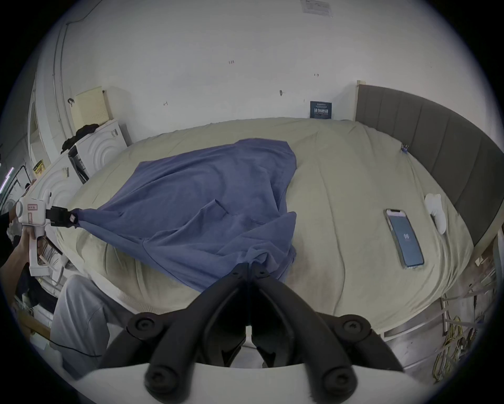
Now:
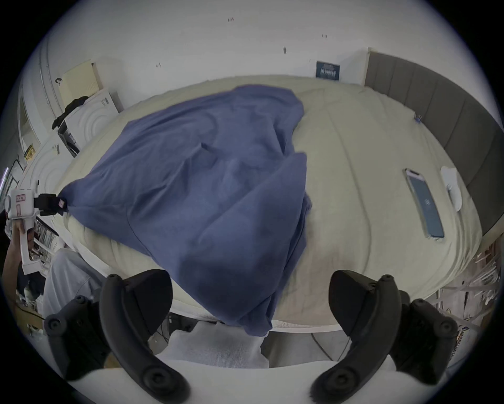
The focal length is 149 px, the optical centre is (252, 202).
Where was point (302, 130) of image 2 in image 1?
[294, 186]
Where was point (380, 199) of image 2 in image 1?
[357, 244]
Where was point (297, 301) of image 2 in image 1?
hidden
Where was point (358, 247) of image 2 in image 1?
[333, 285]
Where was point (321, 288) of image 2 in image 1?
hidden
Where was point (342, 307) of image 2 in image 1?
on the gripper
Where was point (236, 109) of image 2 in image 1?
[238, 164]
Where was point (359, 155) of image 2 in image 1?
[342, 205]
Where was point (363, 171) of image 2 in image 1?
[344, 220]
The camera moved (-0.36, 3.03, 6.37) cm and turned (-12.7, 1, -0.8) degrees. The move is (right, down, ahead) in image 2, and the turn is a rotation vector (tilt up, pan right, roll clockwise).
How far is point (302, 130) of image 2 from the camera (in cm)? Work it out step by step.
Match in image 1: (294, 186)
Lens distortion: too large to triangulate
Depth ≈ 25.6 cm
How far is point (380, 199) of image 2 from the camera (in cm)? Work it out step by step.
Match in image 1: (357, 244)
Lens distortion: too large to triangulate
Depth ≈ 15.8 cm
